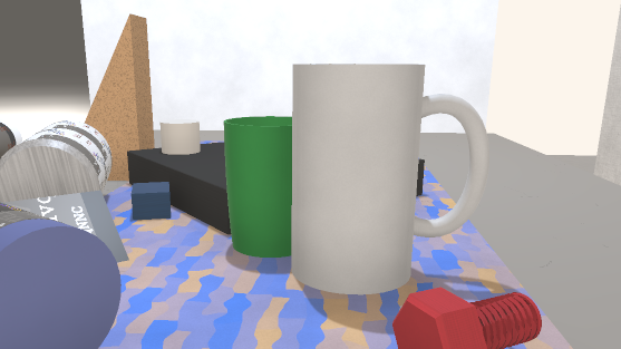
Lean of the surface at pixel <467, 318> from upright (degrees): 30
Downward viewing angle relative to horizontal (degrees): 12
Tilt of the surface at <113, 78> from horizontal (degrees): 90
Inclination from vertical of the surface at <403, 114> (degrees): 0
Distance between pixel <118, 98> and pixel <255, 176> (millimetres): 258
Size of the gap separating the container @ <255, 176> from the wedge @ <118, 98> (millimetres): 201
